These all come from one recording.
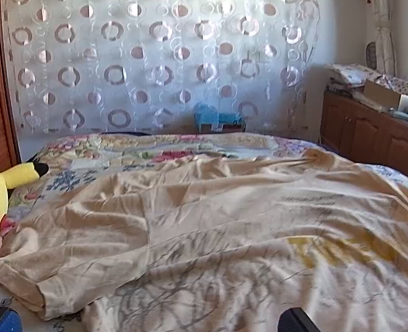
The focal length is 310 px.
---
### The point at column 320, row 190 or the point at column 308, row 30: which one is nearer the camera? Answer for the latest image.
The point at column 320, row 190.

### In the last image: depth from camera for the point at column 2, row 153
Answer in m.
About 1.01 meters.

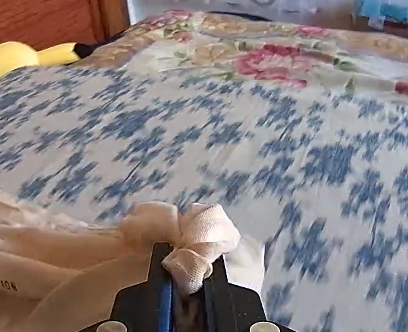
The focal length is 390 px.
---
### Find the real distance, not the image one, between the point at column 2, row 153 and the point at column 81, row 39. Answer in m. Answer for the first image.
About 1.13 meters.

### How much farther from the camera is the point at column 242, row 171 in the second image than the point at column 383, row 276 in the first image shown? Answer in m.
0.12 meters.

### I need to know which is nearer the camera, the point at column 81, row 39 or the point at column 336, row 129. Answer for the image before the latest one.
The point at column 81, row 39.

